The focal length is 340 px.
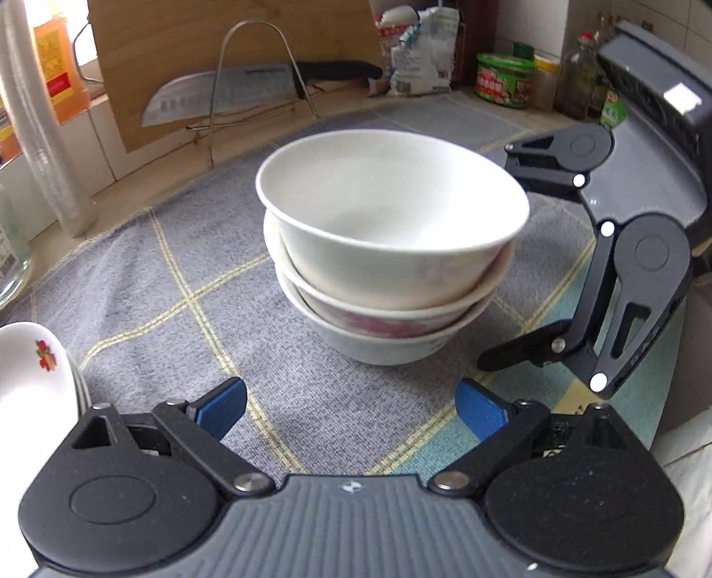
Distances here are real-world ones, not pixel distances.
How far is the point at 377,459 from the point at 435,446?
2.9 cm

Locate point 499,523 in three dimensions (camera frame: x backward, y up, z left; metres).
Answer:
(-0.042, -0.037, -0.023)

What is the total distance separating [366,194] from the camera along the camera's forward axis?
0.18 meters

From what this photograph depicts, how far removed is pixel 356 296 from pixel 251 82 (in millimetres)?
317

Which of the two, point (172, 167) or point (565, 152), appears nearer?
point (565, 152)

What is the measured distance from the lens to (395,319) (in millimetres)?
118

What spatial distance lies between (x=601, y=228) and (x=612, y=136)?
6.5cm

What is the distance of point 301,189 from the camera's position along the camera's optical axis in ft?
0.53

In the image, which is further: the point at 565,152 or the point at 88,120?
the point at 88,120

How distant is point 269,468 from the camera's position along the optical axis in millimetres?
143

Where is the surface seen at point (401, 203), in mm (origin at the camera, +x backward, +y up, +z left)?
(-185, 48, -26)

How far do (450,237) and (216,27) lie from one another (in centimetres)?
33.6

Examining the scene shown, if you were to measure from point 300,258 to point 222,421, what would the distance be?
71mm

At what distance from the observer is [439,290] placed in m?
0.11

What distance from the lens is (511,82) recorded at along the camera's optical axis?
0.43m

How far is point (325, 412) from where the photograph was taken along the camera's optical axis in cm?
16.3

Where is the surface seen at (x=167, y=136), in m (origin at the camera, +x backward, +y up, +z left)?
(-0.362, 0.199, 0.243)

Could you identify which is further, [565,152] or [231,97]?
[231,97]

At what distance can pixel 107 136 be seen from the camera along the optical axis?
30.2 centimetres

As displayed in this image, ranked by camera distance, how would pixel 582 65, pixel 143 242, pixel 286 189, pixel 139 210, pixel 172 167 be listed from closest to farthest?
pixel 286 189, pixel 143 242, pixel 139 210, pixel 172 167, pixel 582 65

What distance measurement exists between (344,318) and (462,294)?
0.145ft

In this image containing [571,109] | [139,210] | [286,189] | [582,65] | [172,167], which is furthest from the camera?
[571,109]

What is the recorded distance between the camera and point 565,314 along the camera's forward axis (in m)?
0.20
